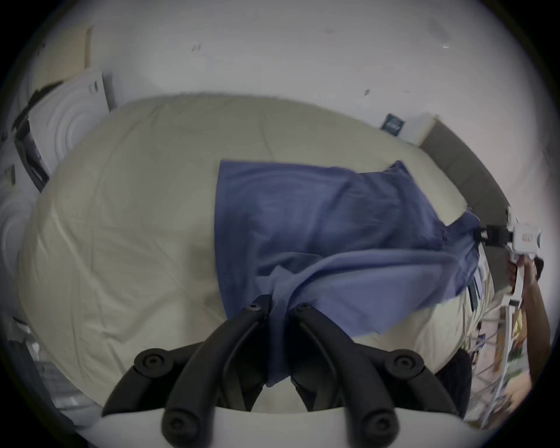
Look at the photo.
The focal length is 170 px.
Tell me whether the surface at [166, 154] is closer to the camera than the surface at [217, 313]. no
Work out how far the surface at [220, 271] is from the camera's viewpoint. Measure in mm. 200 mm.
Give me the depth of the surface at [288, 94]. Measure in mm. Depth: 728 mm.
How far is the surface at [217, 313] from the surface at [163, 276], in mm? Best guess: 90 mm.
